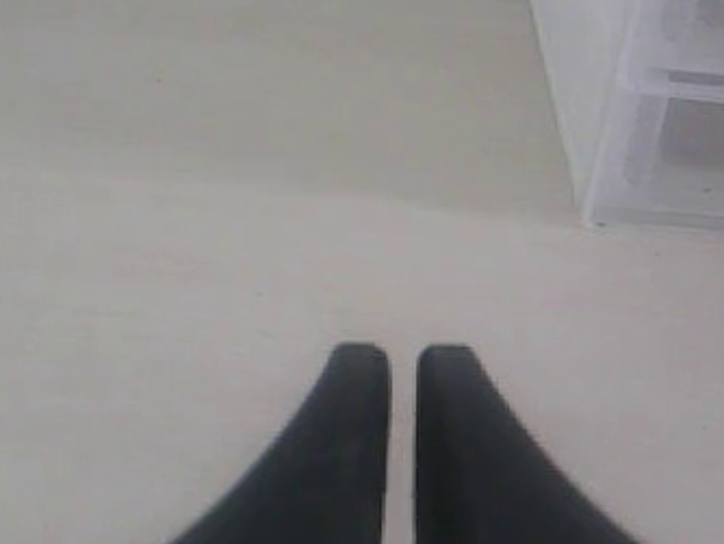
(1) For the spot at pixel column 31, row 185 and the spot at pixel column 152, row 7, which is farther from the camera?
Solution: spot at pixel column 152, row 7
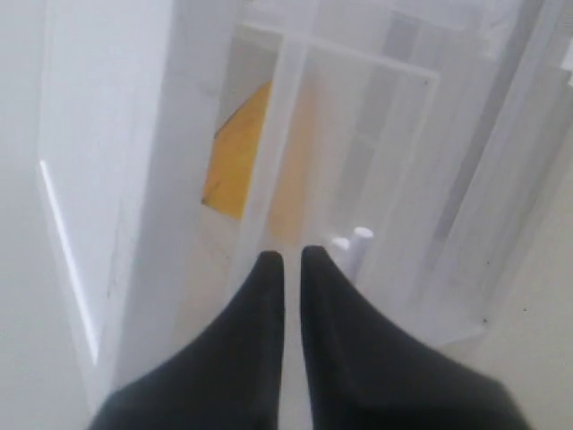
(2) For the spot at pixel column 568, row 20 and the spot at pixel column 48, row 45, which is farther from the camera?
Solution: spot at pixel column 48, row 45
